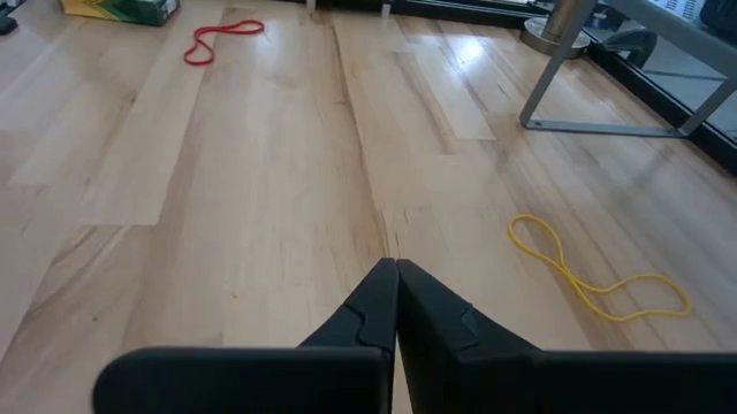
Measured in 3D, the distance from point column 211, row 299 to point column 724, row 52 is 30.9 centimetres.
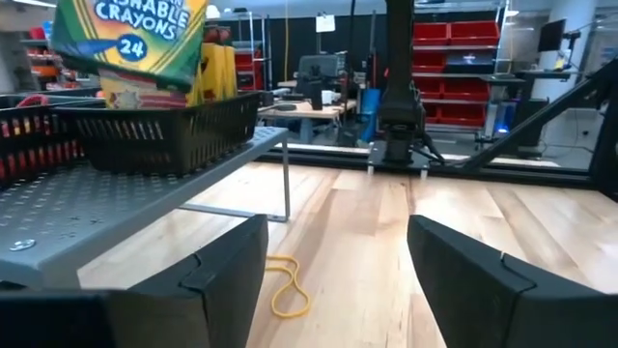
Measured in 3D, the distance from point column 251, row 332 to point column 201, row 294 is 24.2 centimetres.
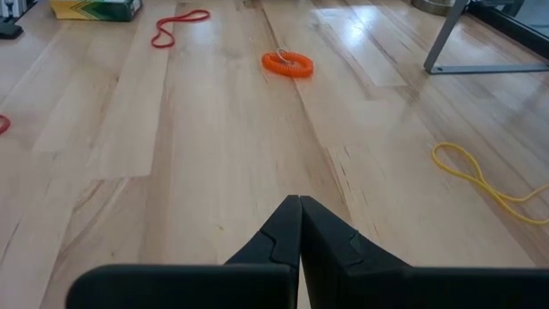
Measured in 3D, the distance from point column 505, row 201 to point column 50, row 296 is 31.0 centimetres.
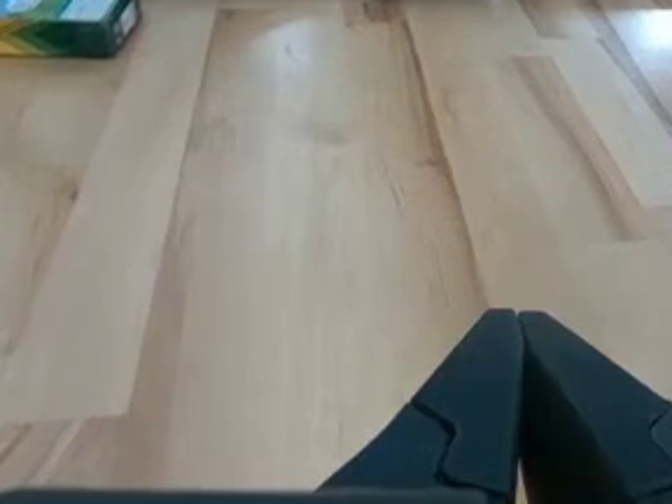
Measured in 3D, the distance from point column 610, row 470 to point column 295, row 31 is 50.8 centimetres.
